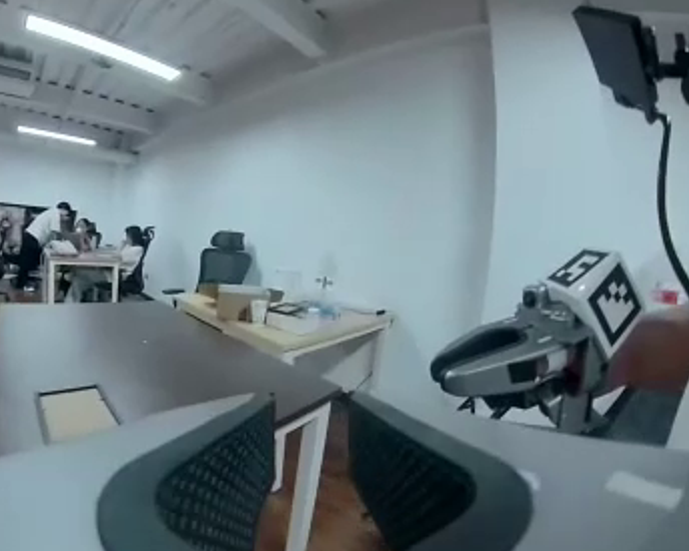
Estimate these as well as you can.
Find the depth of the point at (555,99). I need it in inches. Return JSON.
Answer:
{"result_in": 42.1}
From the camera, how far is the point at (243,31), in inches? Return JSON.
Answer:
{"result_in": 74.3}
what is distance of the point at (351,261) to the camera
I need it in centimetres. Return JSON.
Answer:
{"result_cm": 188.6}
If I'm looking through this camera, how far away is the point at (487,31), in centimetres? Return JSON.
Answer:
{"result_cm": 130.8}
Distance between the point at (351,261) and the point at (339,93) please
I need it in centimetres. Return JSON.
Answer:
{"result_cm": 116.0}
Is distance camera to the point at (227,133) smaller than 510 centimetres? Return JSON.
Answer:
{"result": true}
